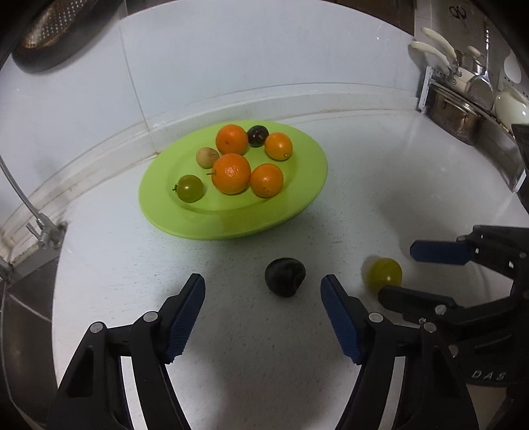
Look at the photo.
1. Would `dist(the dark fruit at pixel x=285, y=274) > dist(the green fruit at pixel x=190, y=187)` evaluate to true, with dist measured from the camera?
No
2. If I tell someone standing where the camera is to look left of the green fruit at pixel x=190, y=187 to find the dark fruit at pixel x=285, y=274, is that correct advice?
No
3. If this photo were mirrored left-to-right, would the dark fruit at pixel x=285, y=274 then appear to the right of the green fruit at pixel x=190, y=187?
No
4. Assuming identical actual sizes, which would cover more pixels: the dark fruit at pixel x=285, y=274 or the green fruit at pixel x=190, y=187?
The dark fruit
